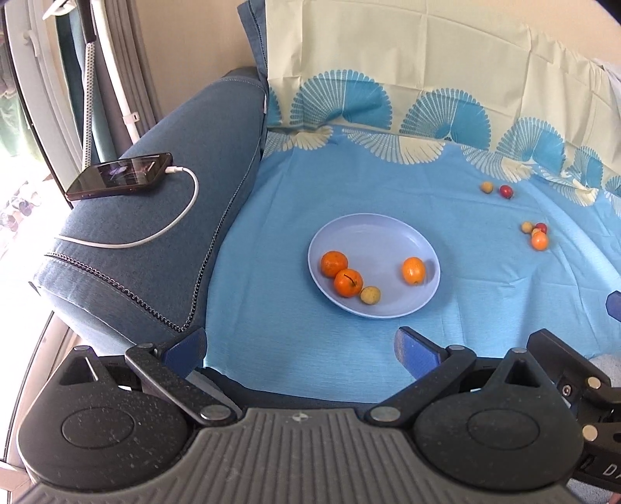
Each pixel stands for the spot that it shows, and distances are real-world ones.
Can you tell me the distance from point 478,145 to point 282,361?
29.30 inches

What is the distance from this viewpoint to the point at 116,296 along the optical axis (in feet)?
0.777

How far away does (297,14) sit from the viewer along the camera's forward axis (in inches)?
20.08

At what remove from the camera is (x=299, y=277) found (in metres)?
0.411

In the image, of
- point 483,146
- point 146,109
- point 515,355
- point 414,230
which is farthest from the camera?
point 146,109

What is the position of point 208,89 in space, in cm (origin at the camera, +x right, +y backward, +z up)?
(-22.6, -58.0, 40.7)

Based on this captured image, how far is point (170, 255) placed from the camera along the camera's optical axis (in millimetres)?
309

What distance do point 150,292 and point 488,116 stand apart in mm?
848

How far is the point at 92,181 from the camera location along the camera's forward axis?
1.011 ft

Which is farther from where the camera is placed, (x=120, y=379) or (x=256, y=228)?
(x=256, y=228)

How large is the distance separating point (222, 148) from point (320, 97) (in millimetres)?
327

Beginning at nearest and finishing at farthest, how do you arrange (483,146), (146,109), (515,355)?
(515,355) < (483,146) < (146,109)

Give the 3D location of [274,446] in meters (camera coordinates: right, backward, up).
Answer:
(-0.006, -0.050, -0.038)

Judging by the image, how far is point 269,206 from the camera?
0.505 meters

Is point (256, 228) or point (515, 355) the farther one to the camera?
point (256, 228)

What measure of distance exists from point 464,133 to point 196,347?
0.803m

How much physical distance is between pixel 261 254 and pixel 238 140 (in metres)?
0.233

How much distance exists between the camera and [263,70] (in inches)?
25.06

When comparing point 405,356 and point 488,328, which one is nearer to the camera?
point 405,356

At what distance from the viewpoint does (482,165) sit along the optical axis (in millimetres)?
610

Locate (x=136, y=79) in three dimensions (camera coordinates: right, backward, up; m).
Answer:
(-0.561, -0.713, 0.607)

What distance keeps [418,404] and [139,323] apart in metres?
0.272

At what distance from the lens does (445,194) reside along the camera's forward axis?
1.776 feet
